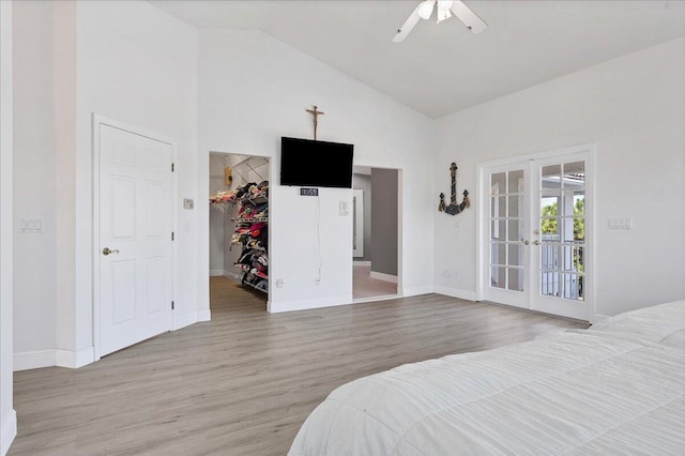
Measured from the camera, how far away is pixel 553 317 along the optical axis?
189 inches

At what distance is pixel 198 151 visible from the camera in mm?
4625

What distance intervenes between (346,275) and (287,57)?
3.19 m

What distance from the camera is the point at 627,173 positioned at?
4.14 m

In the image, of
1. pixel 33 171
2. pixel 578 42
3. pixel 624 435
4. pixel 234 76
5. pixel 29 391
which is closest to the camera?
pixel 624 435

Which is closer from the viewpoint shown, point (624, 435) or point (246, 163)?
point (624, 435)

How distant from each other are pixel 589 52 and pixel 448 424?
4.81 meters

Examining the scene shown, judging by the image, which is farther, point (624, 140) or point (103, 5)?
point (624, 140)

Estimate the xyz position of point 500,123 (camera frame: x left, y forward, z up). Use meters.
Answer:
(-2.29, 5.51, 1.52)

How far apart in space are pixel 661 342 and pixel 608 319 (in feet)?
1.22

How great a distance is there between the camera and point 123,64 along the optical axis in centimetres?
361

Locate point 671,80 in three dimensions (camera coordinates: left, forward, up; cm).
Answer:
(-332, 383, 148)

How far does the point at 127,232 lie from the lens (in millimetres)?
3641

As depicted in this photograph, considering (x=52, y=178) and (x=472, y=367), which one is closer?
(x=472, y=367)

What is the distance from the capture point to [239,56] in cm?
488

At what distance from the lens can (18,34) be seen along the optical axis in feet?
10.3

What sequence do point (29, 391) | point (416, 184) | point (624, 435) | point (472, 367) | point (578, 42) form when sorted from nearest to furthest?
point (624, 435), point (472, 367), point (29, 391), point (578, 42), point (416, 184)

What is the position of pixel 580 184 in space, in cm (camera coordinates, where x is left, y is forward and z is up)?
(-293, 467, 53)

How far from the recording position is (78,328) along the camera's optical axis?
318 centimetres

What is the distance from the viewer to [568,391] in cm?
100

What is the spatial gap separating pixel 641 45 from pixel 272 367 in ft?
16.0

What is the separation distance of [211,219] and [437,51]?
6385 mm

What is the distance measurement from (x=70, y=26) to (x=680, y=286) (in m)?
6.09
